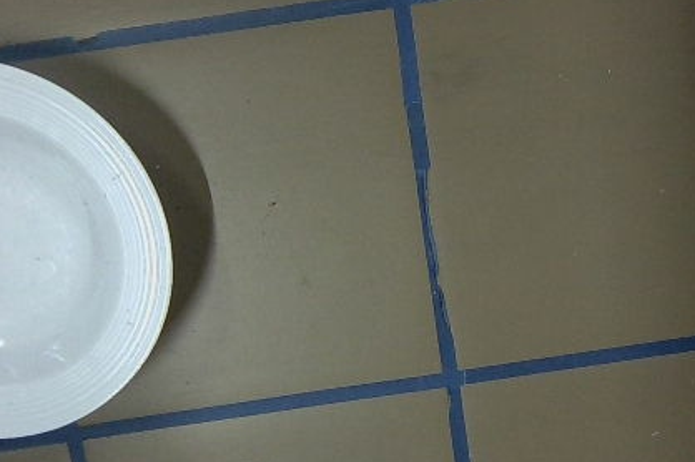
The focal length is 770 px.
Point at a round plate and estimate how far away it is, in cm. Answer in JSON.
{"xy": [122, 253], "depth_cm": 44.5}
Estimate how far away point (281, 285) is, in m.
0.48
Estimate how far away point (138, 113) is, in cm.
45.5
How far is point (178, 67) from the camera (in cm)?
45.1
